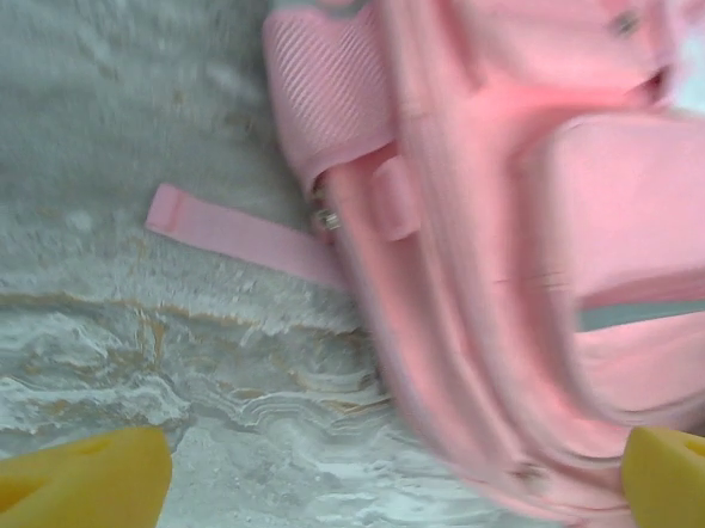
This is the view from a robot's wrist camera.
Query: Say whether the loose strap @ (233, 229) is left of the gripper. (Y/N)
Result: Y
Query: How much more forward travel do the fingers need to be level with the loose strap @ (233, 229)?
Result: 6.6 in
